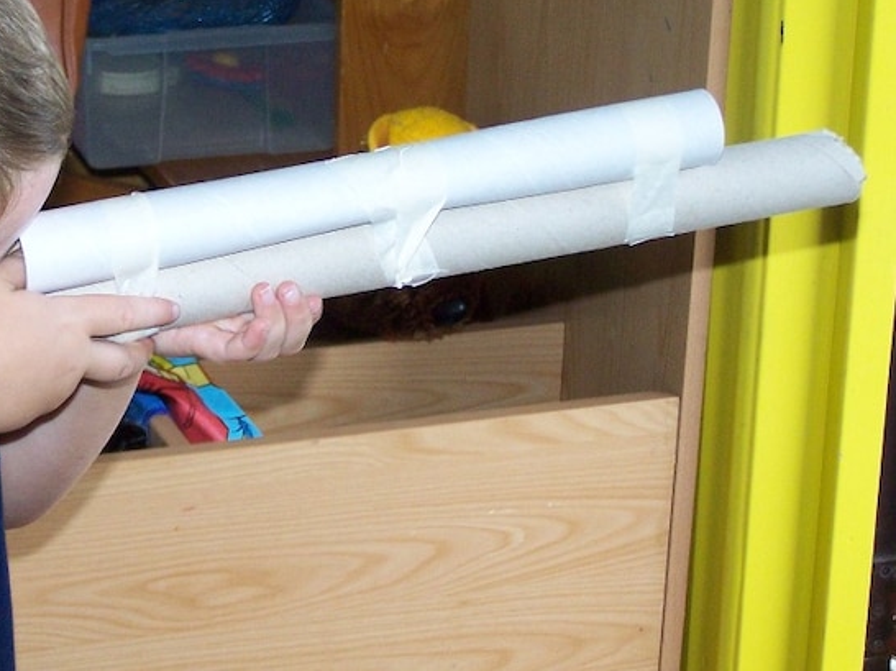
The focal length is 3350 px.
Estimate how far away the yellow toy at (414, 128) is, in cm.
247.4
